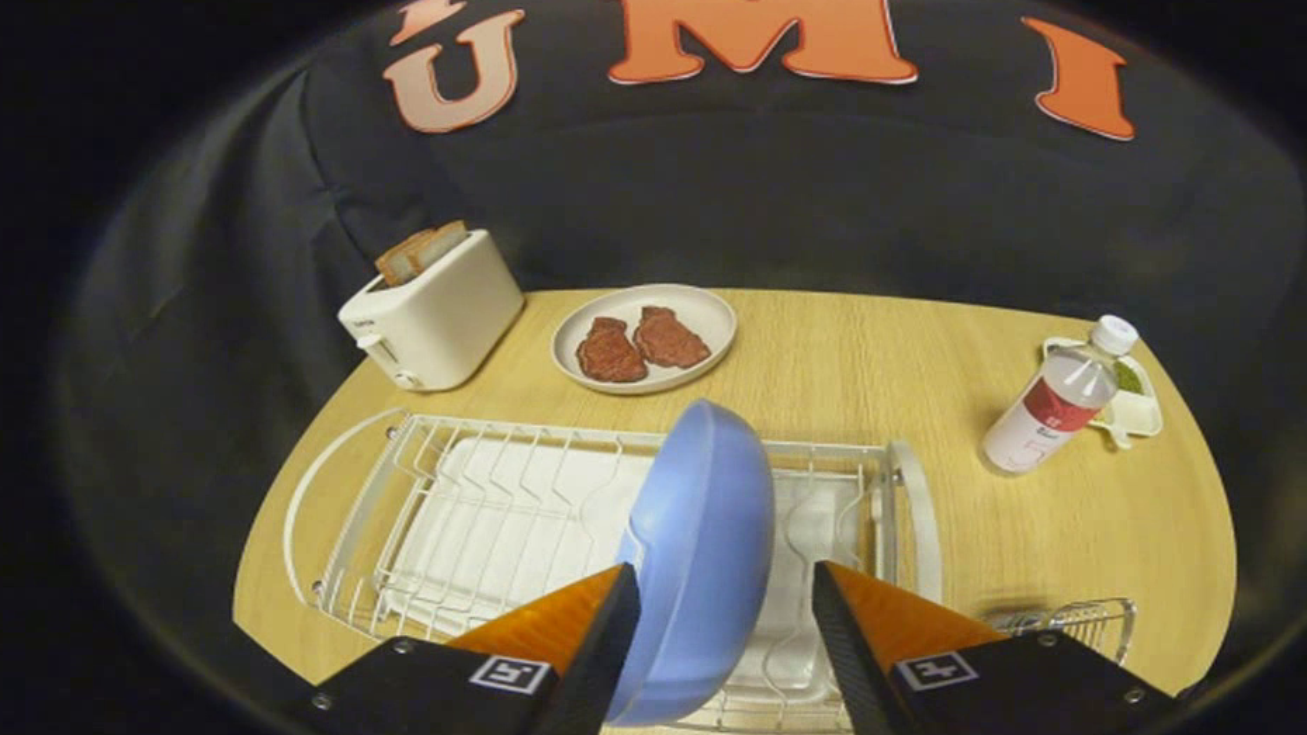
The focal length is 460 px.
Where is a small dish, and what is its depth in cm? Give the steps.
Pixel: (703, 309)
Endpoints: (552, 358), (735, 321)
Size in the image = sqrt((735 - 552)^2 + (358 - 321)^2) = 187 px
Physical size: about 19.1 cm
Distance from the camera = focal length * physical size / size in the image = 460 * 19.1 / 187 = 47.0 cm
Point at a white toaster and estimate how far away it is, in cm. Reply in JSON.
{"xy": [427, 323], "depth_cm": 37.4}
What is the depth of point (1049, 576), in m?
0.272
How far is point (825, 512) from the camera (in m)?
0.317
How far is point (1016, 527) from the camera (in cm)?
30.6
